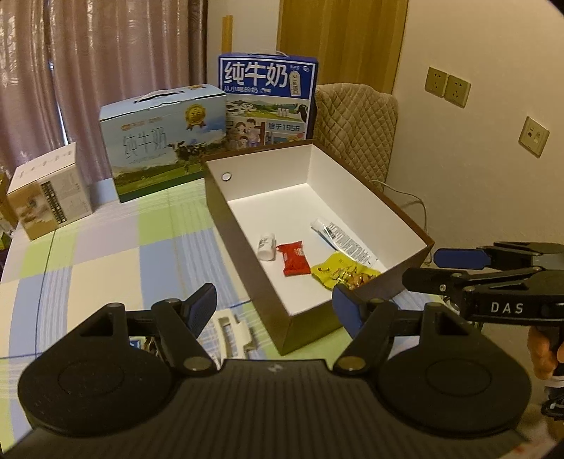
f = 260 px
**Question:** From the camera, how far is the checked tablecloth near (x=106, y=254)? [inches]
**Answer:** about 16.2 in

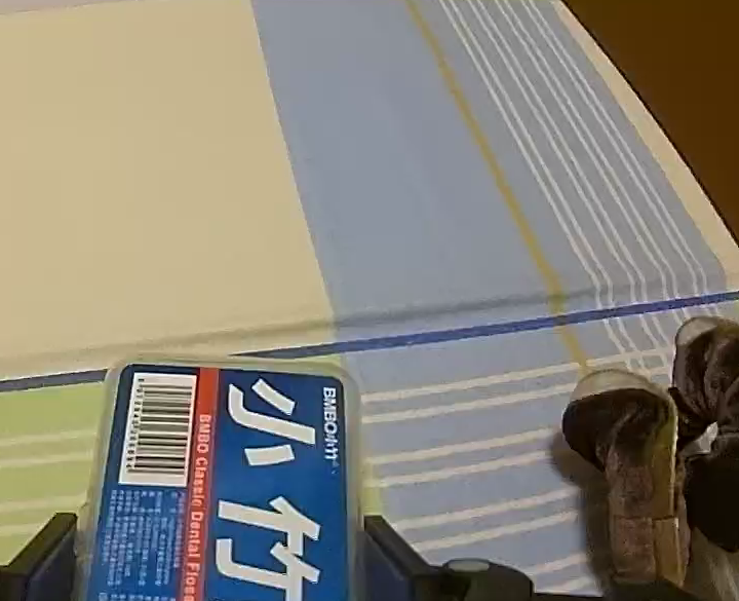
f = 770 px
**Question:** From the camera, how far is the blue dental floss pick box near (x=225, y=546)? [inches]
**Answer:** about 5.1 in

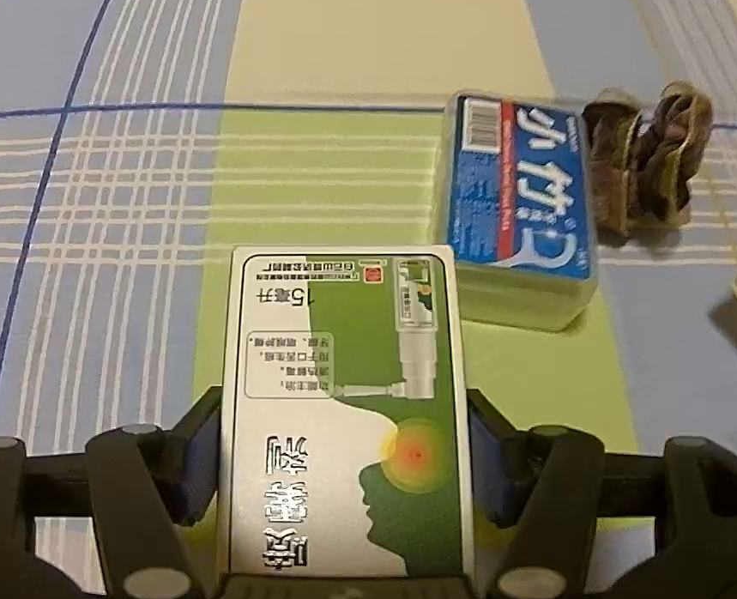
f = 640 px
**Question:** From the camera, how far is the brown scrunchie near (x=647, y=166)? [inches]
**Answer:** about 8.2 in

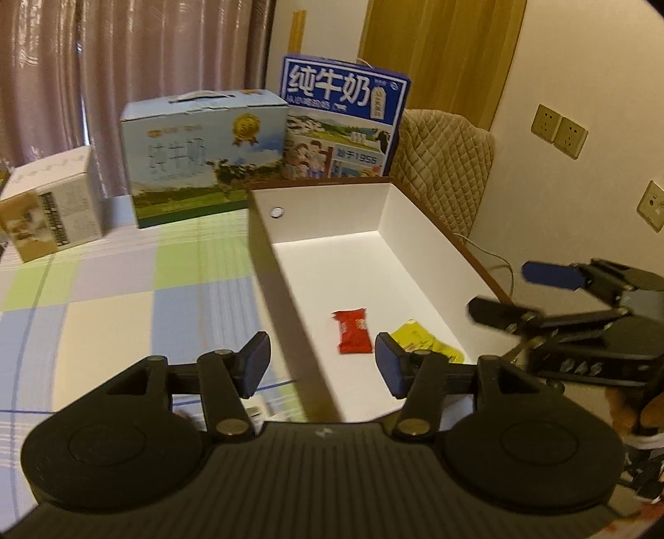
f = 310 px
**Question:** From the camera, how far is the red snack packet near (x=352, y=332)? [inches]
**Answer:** about 15.0 in

